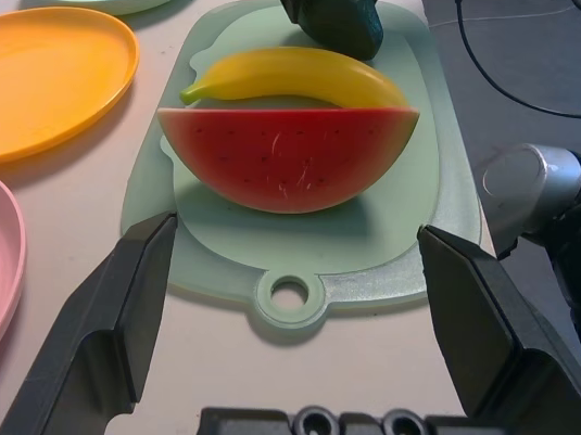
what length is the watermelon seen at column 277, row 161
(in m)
0.110 m

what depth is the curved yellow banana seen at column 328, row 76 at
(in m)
0.308 m

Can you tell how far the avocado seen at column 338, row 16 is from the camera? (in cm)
33.1 cm

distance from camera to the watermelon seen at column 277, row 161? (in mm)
220 mm

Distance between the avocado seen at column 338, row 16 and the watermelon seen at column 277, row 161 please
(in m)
0.175 m

